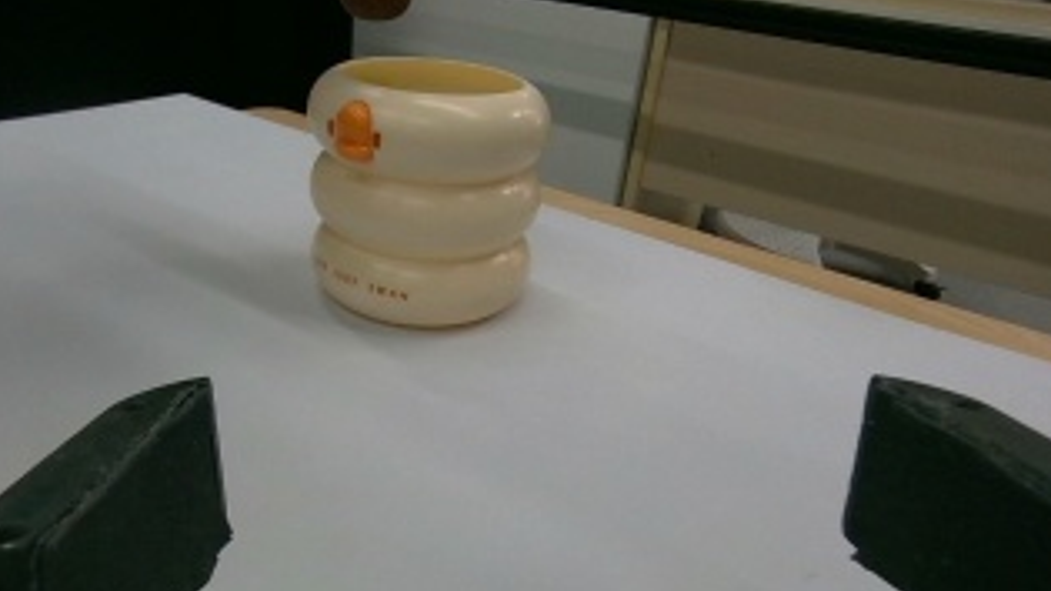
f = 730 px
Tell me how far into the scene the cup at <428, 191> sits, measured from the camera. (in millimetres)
290 mm.
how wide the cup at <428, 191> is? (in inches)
3.8 in.
